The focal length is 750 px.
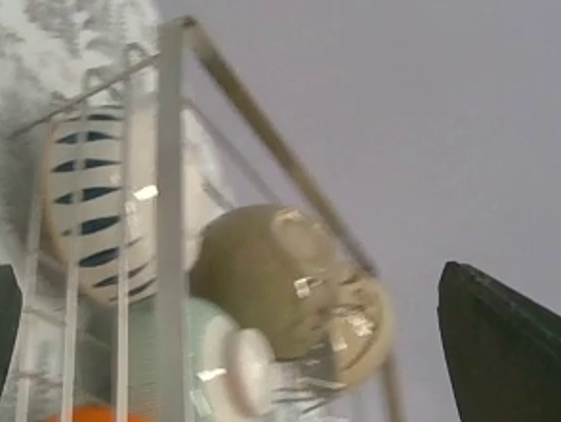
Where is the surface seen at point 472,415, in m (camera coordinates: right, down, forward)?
(0.032, 0.035, 0.130)

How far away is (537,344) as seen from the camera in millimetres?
103

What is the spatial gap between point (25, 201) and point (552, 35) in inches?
18.36

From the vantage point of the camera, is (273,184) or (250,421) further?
(273,184)

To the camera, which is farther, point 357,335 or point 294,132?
point 294,132

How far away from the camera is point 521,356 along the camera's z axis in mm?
108

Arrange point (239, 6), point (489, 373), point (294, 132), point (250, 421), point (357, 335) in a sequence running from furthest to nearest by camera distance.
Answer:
point (294, 132)
point (239, 6)
point (357, 335)
point (250, 421)
point (489, 373)

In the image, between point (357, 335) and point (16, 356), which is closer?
point (16, 356)

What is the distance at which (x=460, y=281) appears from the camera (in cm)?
13.7

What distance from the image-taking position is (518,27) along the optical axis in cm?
64.6

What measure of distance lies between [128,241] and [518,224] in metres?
0.465

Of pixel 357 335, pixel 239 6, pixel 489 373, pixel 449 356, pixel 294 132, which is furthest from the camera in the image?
pixel 294 132

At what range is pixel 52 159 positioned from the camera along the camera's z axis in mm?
370

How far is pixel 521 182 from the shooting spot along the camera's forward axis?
705mm

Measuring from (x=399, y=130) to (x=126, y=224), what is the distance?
0.394 m

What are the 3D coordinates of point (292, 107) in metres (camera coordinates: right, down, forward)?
(0.011, -0.097, 0.706)

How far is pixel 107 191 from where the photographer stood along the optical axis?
0.362 metres

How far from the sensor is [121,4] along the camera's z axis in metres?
0.583

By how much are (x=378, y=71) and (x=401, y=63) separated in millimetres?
21

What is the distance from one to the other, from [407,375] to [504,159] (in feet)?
0.856

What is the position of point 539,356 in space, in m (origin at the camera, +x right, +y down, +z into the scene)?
(0.034, 0.019, 0.102)

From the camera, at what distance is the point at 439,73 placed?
2.206ft

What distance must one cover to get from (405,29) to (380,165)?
0.426 ft
